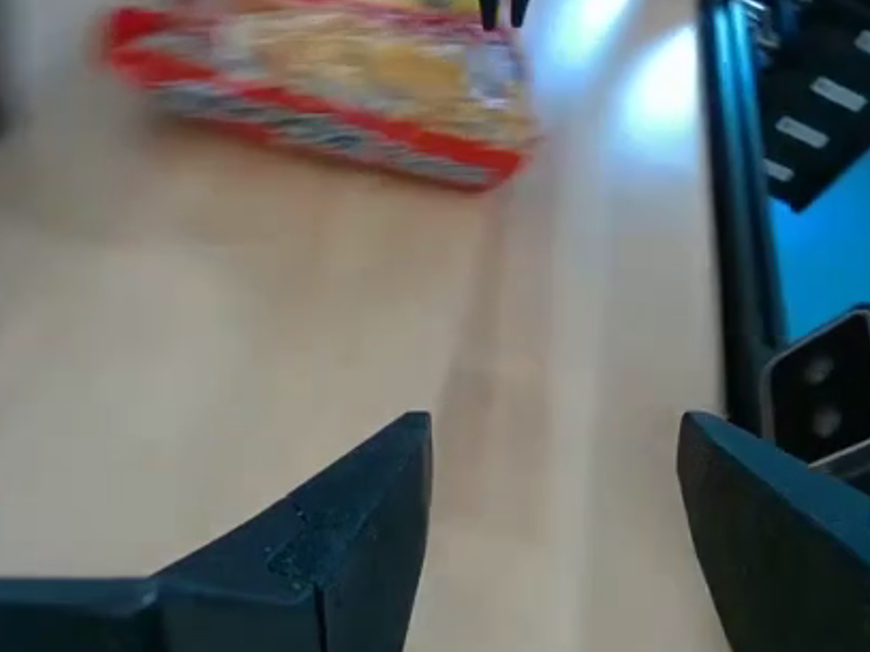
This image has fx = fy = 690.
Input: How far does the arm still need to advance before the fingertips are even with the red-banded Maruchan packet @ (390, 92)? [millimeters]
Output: Estimated 133 millimeters.
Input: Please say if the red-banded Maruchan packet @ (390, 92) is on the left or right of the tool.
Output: left
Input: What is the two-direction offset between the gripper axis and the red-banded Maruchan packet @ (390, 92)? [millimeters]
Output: Go 42 millimeters to the left and 47 millimeters up.
